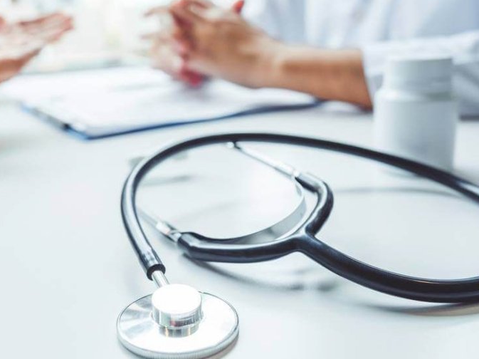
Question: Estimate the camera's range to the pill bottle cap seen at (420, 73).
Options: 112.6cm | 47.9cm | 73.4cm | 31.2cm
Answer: 31.2cm

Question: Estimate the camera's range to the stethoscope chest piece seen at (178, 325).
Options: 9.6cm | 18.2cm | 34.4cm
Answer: 18.2cm

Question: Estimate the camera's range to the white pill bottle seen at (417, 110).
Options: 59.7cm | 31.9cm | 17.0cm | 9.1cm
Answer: 31.9cm

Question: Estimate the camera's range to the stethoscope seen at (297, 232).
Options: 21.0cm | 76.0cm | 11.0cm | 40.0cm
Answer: 21.0cm

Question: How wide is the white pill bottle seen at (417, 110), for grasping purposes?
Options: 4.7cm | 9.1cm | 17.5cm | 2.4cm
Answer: 4.7cm

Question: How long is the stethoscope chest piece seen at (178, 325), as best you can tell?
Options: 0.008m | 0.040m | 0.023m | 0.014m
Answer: 0.040m

